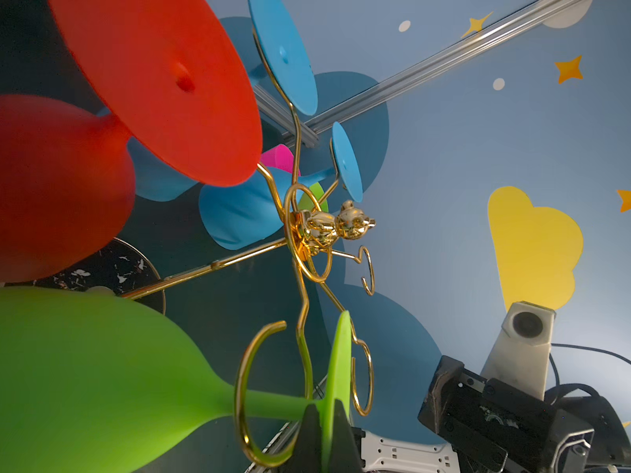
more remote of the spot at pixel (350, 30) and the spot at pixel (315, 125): the spot at pixel (315, 125)
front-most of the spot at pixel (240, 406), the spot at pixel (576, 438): the spot at pixel (240, 406)
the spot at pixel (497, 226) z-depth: 67 centimetres
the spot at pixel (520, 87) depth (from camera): 65 centimetres
